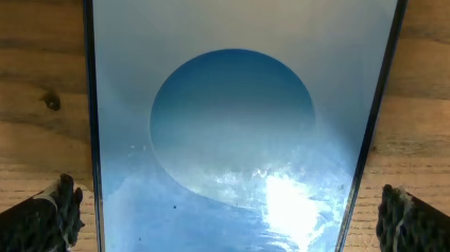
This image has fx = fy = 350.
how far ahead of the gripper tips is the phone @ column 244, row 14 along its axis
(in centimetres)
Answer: About 1.6 cm.
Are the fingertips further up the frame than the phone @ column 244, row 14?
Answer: No.
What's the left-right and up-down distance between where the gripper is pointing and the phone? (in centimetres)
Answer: Right by 0.4 cm, then up by 5.0 cm.
